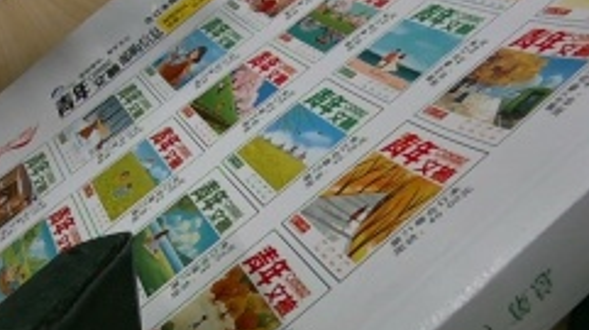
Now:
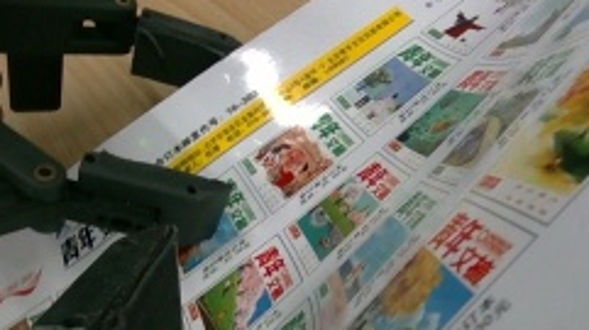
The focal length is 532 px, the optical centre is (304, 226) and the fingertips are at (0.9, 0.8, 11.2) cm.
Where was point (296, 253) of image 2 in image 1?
[292, 50]
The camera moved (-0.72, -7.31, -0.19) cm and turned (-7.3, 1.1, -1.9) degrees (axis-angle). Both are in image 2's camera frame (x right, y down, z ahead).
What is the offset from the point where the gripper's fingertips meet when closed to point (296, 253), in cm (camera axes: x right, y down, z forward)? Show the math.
Same point in image 1: (292, 50)
Lens distortion: small
Without the rotation = (292, 50) rotated by (7.3, -1.1, 1.9) degrees = (288, -30)
Shift in y = -30 - 253 = -283 px
Pixels from centre = -30 - 226 = -256 px
Depth = (focal length * move down - pixels from centre * move ahead) / shift = (532 * (-7.31) - (-256) * (-0.19)) / (-283) = (-3888.92 - 48.64) / (-283) = -3937.56 / (-283) = 13.9 cm
Right of the camera = (x - centre x) * depth / focal length = (296 - 304) * 13.9 / 532 = -0.2 cm
Down from the camera = (y - centre y) * depth / focal length = (253 - 226) * 13.9 / 532 = 0.7 cm
From the fingertips = (right, down, depth) - fingertips = (-0.2, 0.7, 13.9) - (0.9, 0.8, 11.2) = (-1.1, -0.1, 2.7) cm
Would the fingertips close on that exact spot? no
